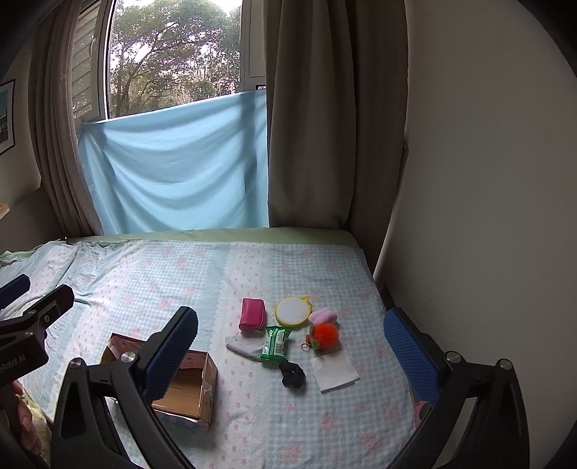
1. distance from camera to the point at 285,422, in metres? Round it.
Somewhere near 0.40 metres.
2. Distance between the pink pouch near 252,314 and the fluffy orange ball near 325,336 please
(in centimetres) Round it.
Close to 22 centimetres.
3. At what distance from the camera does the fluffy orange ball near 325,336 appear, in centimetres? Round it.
53 centimetres, roughly.
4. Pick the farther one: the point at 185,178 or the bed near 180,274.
The point at 185,178, it's more distant.
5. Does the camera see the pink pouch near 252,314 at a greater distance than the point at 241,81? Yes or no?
no
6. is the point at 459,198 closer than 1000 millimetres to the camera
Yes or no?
yes
